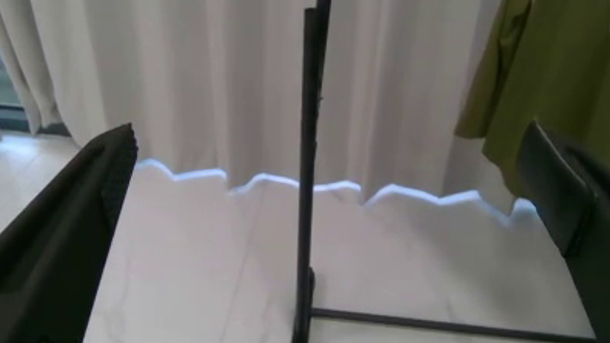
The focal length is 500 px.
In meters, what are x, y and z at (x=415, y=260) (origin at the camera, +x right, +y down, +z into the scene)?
(0.296, 0.240, 1.368)

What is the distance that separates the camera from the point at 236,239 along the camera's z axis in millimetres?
1389

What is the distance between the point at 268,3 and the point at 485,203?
2.940ft

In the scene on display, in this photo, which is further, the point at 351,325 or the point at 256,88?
the point at 256,88

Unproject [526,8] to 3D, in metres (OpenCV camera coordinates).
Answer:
(0.356, -0.264, 0.807)

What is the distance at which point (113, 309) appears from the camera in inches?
46.46

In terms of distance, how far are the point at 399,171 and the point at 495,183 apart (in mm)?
284

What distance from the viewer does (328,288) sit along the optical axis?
127.6 cm

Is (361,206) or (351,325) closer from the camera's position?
(351,325)

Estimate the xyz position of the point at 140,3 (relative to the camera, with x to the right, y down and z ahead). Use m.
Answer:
(-0.452, -0.464, 1.346)

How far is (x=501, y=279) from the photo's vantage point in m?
1.331

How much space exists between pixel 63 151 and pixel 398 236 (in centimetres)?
114.7

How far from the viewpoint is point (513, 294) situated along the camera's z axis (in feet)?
4.230

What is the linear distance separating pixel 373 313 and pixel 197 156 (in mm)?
755

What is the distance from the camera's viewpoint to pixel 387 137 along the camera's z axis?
4.910ft

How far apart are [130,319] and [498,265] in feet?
3.125

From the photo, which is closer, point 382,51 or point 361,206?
point 382,51

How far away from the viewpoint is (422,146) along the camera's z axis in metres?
1.528

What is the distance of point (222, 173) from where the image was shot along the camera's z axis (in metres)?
1.579

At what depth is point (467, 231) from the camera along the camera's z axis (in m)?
1.477

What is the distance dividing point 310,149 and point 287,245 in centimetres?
60.3
